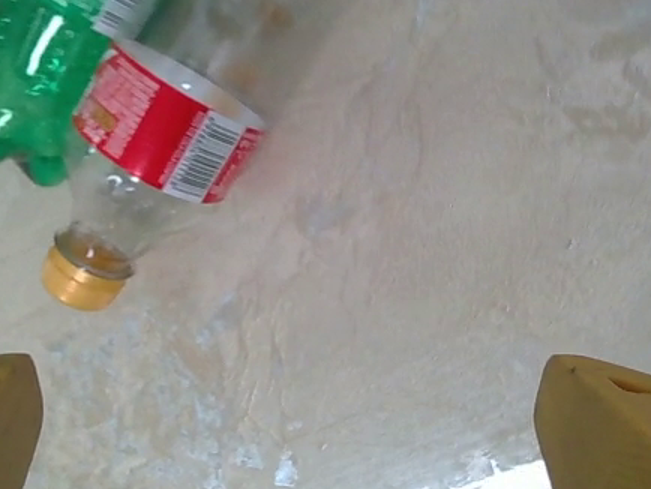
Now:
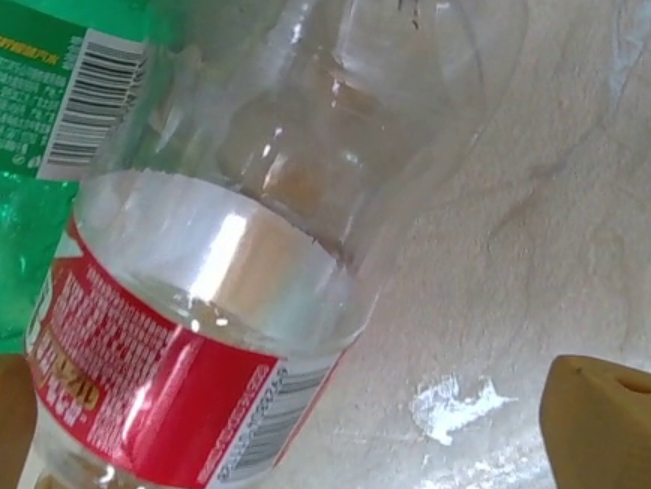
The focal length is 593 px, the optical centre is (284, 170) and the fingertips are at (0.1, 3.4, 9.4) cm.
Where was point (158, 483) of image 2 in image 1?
[135, 176]
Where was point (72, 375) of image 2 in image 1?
[102, 115]
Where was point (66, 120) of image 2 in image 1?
out of view
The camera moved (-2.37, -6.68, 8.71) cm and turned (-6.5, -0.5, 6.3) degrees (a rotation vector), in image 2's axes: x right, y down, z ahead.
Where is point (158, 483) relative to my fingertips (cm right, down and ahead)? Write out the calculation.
Same point in image 1: (135, 176)
Lens distortion: small
Corrected for the turn = (135, 176) rotated by (6.5, 0.5, -6.3) degrees = (138, 125)
Parallax in y = 125 - 483 = -358 px
Pixels from centre = 125 - 170 = -45 px
Depth = (focal length * move down - pixels from centre * move ahead) / parallax = (593 * (-6.68) - (-45) * 8.71) / (-358) = (-3961.24 - (-391.95)) / (-358) = -3569.29 / (-358) = 10.0 cm
Right of the camera = (x - centre x) * depth / focal length = (158 - 284) * 10.0 / 593 = -2.1 cm
Down from the camera = (y - centre y) * depth / focal length = (483 - 170) * 10.0 / 593 = 5.3 cm
From the fingertips = (right, down, depth) - fingertips = (-2.1, 5.3, 10.0) - (0.1, 3.4, 9.4) = (-2.2, 1.9, 0.6) cm
Would the fingertips close on that exact spot? no
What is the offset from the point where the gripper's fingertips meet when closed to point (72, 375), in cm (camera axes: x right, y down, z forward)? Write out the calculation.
Same point in image 1: (102, 115)
Lens distortion: small
Corrected for the turn = (102, 115) rotated by (6.5, 0.5, -6.3) degrees = (96, 67)
Parallax in y = 67 - 375 = -308 px
Pixels from centre = 67 - 170 = -103 px
Depth = (focal length * move down - pixels from centre * move ahead) / parallax = (593 * (-6.68) - (-103) * 8.71) / (-308) = (-3961.24 - (-897.13)) / (-308) = -3064.11 / (-308) = 9.9 cm
Right of the camera = (x - centre x) * depth / focal length = (72 - 284) * 9.9 / 593 = -3.5 cm
Down from the camera = (y - centre y) * depth / focal length = (375 - 170) * 9.9 / 593 = 3.4 cm
From the fingertips = (right, down, depth) - fingertips = (-3.5, 3.4, 9.9) - (0.1, 3.4, 9.4) = (-3.6, 0.0, 0.5) cm
Would the fingertips close on that exact spot? maybe
